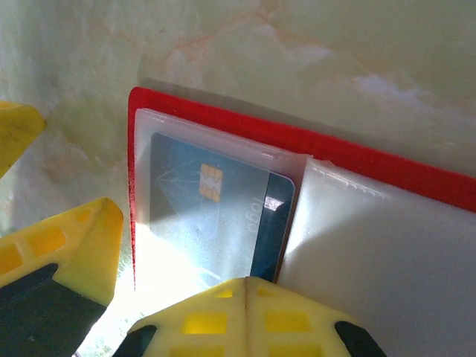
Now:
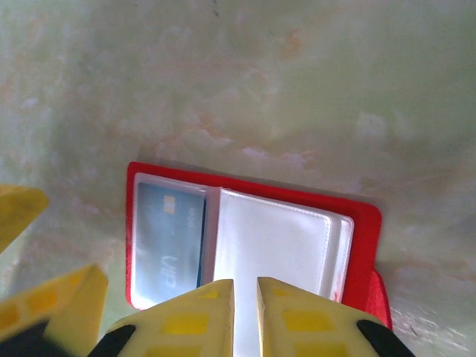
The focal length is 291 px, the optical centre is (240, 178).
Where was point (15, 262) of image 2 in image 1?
[10, 197]
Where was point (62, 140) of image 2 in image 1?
[35, 39]
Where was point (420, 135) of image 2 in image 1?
out of view
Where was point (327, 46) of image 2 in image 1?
out of view
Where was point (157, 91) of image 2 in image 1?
out of view
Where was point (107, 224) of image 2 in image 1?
[98, 178]
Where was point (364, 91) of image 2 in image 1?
out of view
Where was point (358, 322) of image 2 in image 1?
on the gripper
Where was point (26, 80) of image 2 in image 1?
out of view
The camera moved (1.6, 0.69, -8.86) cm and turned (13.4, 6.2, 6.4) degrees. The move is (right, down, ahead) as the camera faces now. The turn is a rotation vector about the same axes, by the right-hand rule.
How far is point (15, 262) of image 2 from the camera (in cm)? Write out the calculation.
Same point in image 1: (10, 197)
Lens distortion: small
With the camera's turn undone = (10, 197) rotated by (-13.4, -6.2, -6.4) degrees = (-54, 306)
Disparity in x = -54 - 15 = -69 px
Pixels from centre = -54 - 240 = -294 px
Depth = (focal length * move right - pixels from centre * move ahead) / disparity = (291 * 1.6 - (-294) * (-8.86)) / (-69) = (465.6 - 2604.84) / (-69) = -2139.24 / (-69) = 31.0 cm
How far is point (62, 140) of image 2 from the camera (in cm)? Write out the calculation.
Same point in image 1: (35, 39)
Lens distortion: small
With the camera's turn undone = (35, 39) rotated by (-13.4, -6.2, -6.4) degrees = (-9, 132)
Disparity in x = -9 - 62 = -71 px
Pixels from centre = -9 - 240 = -249 px
Depth = (focal length * move right - pixels from centre * move ahead) / disparity = (291 * 1.6 - (-249) * (-8.86)) / (-71) = (465.6 - 2206.14) / (-71) = -1740.54 / (-71) = 24.5 cm
